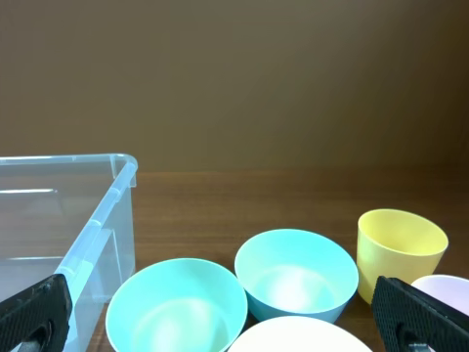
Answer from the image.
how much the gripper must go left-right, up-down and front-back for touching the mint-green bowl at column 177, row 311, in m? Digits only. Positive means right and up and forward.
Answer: [-0.054, -0.185, 0.160]
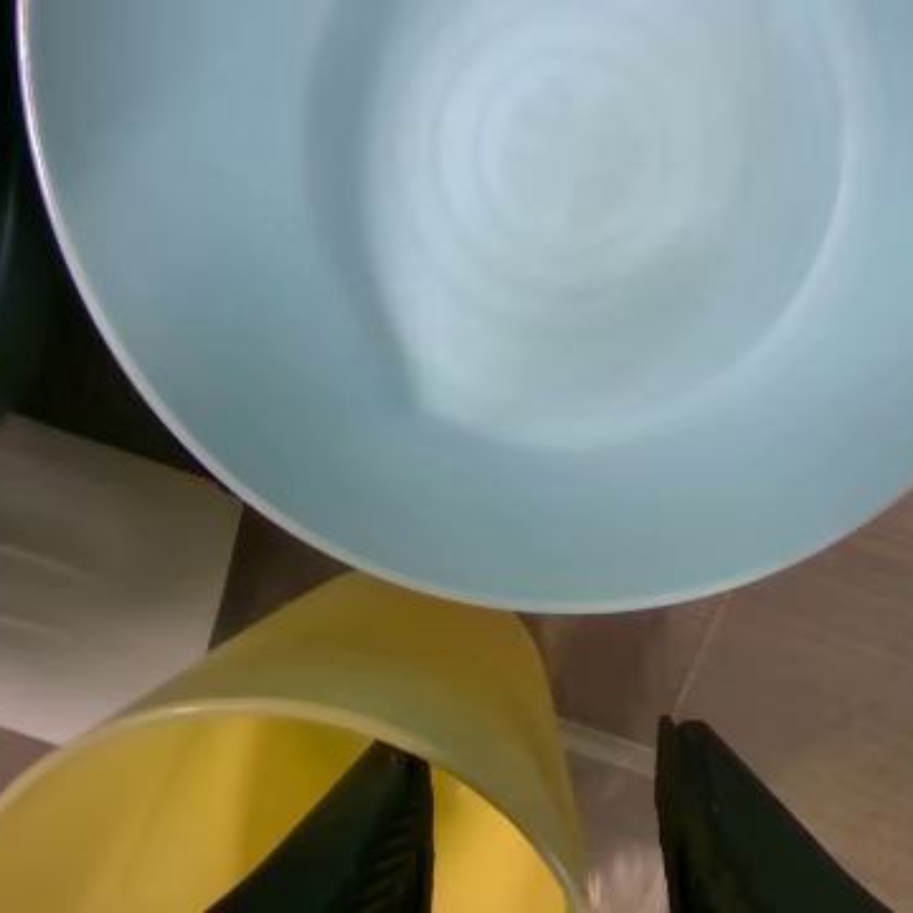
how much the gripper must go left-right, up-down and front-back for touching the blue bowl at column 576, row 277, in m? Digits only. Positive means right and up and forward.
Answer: [0.002, 0.041, 0.066]
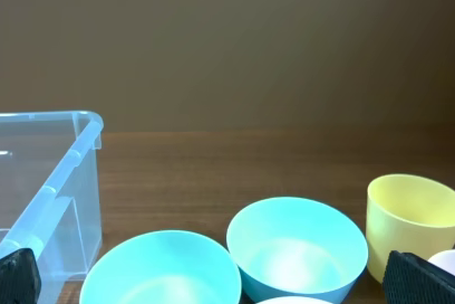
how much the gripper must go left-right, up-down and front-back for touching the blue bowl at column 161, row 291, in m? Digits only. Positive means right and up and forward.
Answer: [-0.054, -0.185, 0.160]
